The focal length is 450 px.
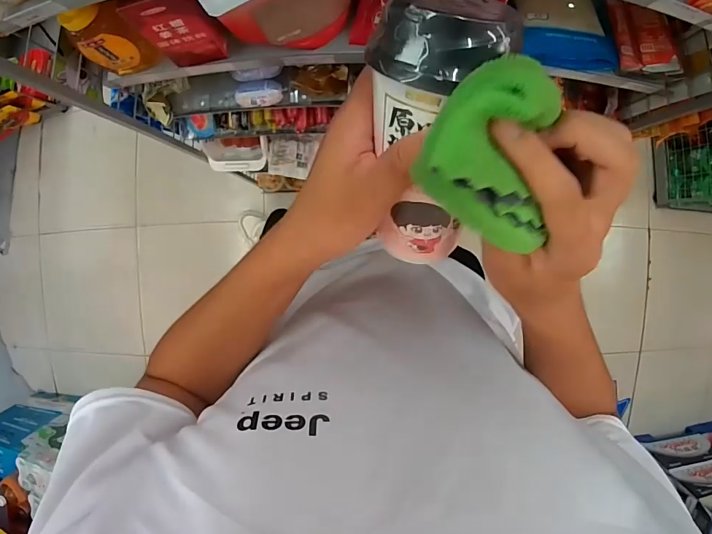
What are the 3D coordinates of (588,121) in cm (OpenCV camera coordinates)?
(10.9, -6.8, 18.1)

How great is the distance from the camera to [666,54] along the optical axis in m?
0.40

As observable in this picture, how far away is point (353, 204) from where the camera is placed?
0.796 feet

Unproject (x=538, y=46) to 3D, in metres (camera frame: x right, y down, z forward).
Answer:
(0.200, -0.241, 0.416)

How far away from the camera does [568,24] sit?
41.3 centimetres

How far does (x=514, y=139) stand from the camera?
172 mm

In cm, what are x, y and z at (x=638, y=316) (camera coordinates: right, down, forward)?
(113.9, 18.2, 153.5)

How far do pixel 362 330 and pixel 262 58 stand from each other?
1.027ft

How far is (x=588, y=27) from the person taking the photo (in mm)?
416

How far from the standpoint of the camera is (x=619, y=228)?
1559 millimetres

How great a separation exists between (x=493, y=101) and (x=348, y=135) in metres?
0.10

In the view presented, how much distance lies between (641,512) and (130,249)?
5.570 feet

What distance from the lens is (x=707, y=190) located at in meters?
1.12

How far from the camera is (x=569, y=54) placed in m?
0.42

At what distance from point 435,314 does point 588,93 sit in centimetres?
44.7

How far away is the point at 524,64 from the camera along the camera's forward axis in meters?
0.17
